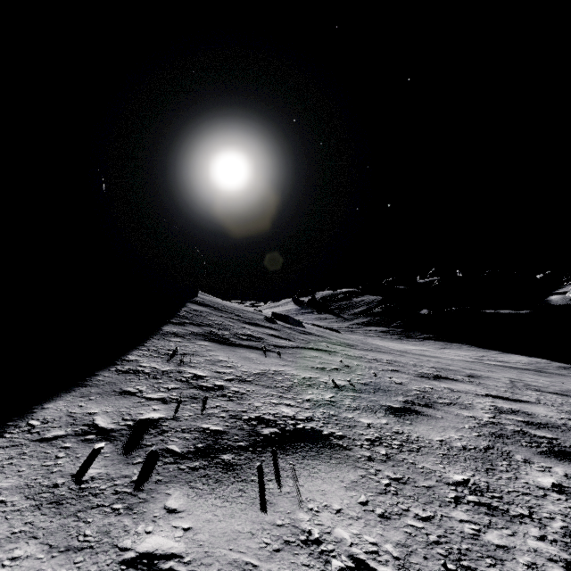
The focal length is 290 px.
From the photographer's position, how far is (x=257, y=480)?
128 cm

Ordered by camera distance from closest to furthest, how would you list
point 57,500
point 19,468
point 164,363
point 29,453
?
point 57,500 → point 19,468 → point 29,453 → point 164,363

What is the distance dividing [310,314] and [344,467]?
5125 centimetres

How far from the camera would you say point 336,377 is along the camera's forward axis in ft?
11.6

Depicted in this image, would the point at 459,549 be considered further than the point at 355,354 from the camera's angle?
No

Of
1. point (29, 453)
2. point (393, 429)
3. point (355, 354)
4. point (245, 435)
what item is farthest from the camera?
point (355, 354)

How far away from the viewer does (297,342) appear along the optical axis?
6.58m

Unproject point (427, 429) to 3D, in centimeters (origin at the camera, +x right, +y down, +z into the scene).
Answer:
(112, 113, 224)

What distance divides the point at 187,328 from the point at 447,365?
689 cm

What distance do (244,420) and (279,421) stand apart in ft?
0.82

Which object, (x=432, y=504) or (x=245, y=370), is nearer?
(x=432, y=504)

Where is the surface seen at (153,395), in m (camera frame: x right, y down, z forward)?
(-0.96, 0.80, 2.08)

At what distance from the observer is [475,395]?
147 inches

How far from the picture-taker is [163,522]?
0.97 meters

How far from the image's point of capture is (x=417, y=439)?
6.61 feet

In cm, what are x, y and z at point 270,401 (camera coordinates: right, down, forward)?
(-12, 95, 232)

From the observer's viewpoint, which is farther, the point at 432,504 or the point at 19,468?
the point at 432,504

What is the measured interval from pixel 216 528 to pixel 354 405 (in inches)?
71.4

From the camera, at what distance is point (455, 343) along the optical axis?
29.8m

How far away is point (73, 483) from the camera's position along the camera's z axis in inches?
43.0

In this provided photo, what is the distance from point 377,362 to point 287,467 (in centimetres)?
433

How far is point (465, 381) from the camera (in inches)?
194

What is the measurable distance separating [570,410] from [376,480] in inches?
156
